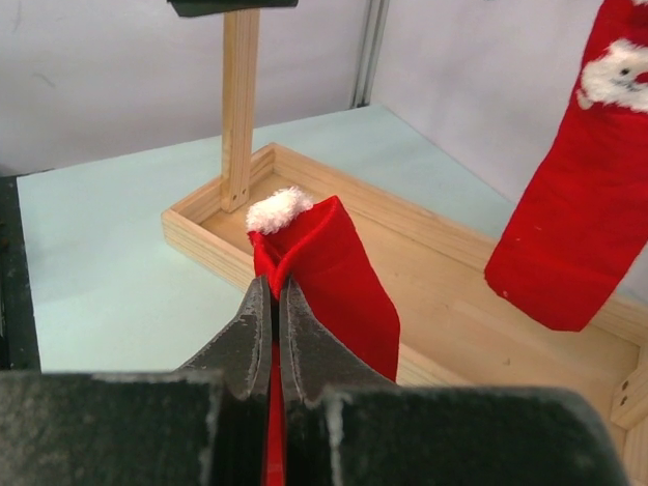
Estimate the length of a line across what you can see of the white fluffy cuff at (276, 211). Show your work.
Real size ≈ 2.6 cm
Opposite edges: (247, 228), (306, 194)
Size in pixels = √((306 - 247)² + (228 - 194)²) = 68 px
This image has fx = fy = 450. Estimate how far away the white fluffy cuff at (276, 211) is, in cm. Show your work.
Distance from the camera = focal length · real size / size in pixels = 450 · 2.6 / 68 = 17.2 cm
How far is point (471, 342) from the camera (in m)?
0.510
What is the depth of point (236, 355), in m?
0.084
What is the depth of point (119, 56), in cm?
72.2
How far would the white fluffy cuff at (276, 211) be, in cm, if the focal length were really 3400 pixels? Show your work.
Distance from the camera = focal length · real size / size in pixels = 3400 · 2.6 / 68 = 130.0 cm
